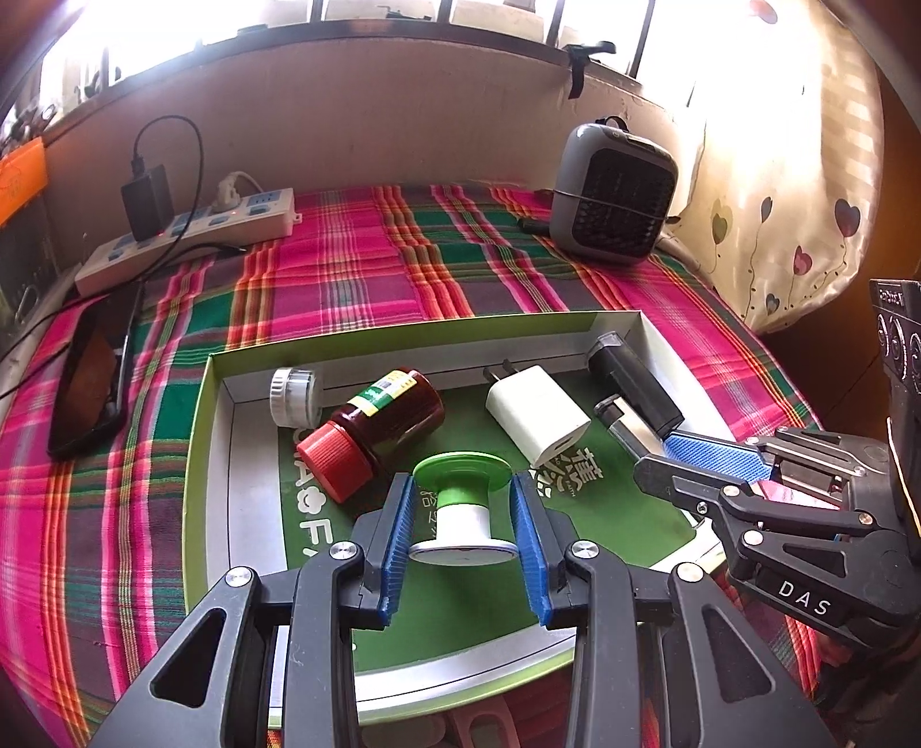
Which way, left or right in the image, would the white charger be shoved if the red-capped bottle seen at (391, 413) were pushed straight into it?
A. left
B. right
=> B
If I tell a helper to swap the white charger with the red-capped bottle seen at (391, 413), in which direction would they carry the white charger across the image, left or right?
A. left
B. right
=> A
